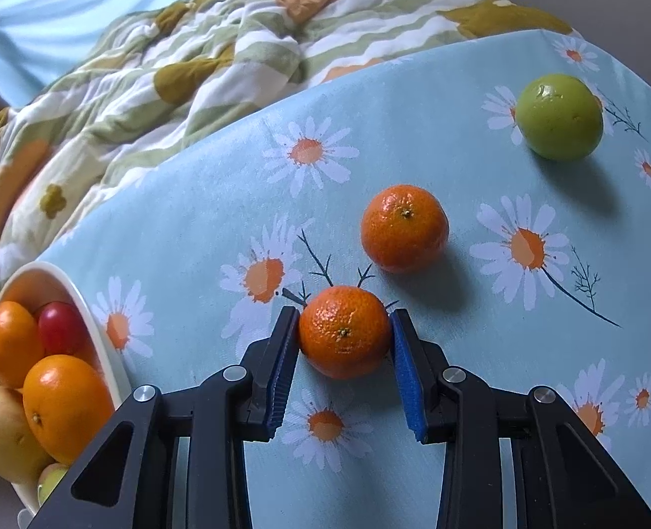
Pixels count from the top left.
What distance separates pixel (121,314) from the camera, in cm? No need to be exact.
15 cm
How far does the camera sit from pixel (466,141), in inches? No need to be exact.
6 in
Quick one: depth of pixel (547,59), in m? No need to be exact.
0.18 m
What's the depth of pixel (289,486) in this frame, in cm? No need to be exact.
11 cm
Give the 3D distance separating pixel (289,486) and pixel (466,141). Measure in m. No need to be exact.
0.21 m
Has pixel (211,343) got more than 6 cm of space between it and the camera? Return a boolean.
true
